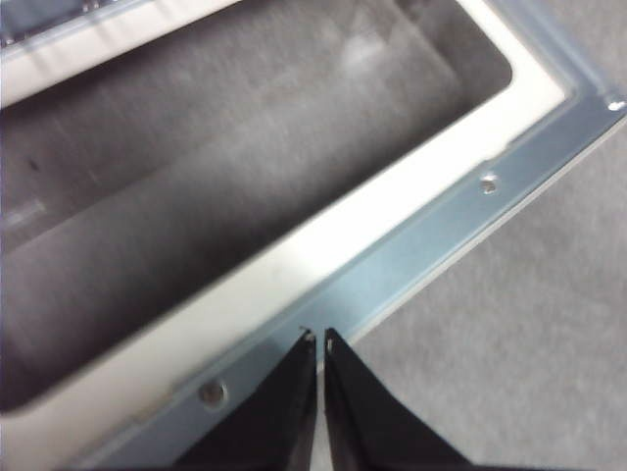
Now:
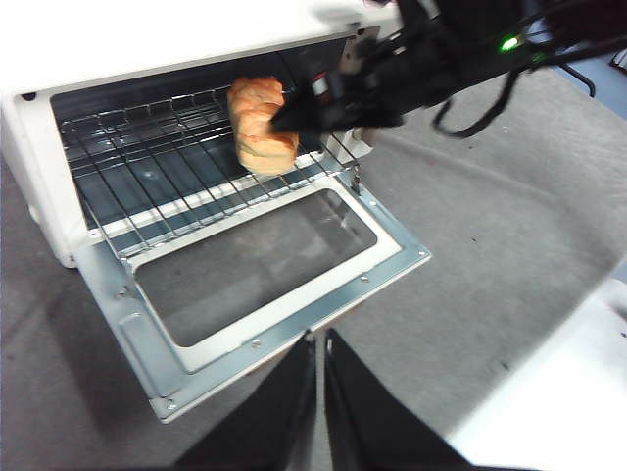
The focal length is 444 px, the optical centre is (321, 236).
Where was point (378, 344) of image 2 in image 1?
[497, 316]
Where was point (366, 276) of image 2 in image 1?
[492, 171]
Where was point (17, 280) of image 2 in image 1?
out of view
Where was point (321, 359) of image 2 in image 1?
on the gripper
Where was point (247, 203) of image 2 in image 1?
out of view
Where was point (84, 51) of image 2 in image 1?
out of view
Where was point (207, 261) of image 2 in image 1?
[108, 134]
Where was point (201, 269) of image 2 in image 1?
[93, 154]
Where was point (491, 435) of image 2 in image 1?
out of view
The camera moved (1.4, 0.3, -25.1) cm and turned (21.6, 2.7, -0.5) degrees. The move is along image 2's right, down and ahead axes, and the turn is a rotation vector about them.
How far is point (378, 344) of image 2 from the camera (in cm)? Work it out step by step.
Same point in image 1: (497, 316)
Lens distortion: small
With the camera's turn undone = (497, 316) rotated by (-21.6, -2.7, 0.5) degrees = (497, 510)
Disparity in y = 510 - 344 = 166 px
Pixels from centre = 510 - 236 = 274 px
Depth = (focal length * move down - pixels from centre * move ahead) / disparity = (444 * 0.3 - 274 * (-25.1)) / 166 = (133.2 - (-6877.4)) / 166 = 7010.6 / 166 = 42.2 cm
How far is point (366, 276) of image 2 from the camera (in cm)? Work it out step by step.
Same point in image 1: (492, 171)
Lens distortion: small
With the camera's turn undone = (492, 171) rotated by (-21.6, -2.7, 0.5) degrees = (471, 342)
Disparity in x = 471 - 366 = 105 px
Pixels from centre = 471 - 321 = 150 px
Depth = (focal length * move right - pixels from centre * move ahead) / disparity = (444 * 1.4 - 150 * (-25.1)) / 105 = (621.6 - (-3765)) / 105 = 4386.6 / 105 = 41.8 cm
